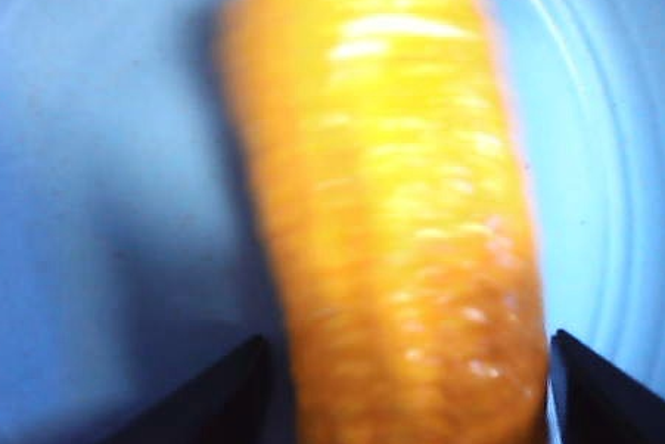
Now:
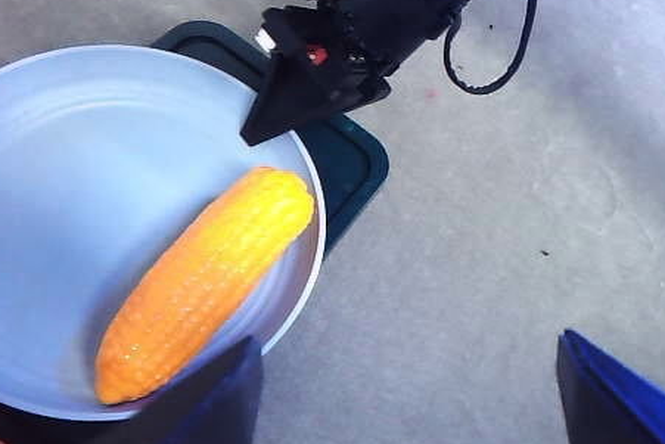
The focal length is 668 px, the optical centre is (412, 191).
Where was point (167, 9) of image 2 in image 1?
out of view
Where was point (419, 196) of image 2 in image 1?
out of view
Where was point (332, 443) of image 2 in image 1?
hidden
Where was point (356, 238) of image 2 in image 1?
hidden
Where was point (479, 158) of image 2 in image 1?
out of view
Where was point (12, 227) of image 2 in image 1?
out of view
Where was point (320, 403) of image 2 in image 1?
hidden
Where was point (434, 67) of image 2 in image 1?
out of view
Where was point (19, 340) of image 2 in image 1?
out of view
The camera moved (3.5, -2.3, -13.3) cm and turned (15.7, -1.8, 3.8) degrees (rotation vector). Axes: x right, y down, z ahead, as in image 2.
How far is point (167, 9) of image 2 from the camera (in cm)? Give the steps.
Same point in image 1: out of view, so can't triangulate
Depth: about 44.1 cm
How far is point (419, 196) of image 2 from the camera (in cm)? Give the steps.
Same point in image 1: out of view, so can't triangulate
Depth: about 42.9 cm
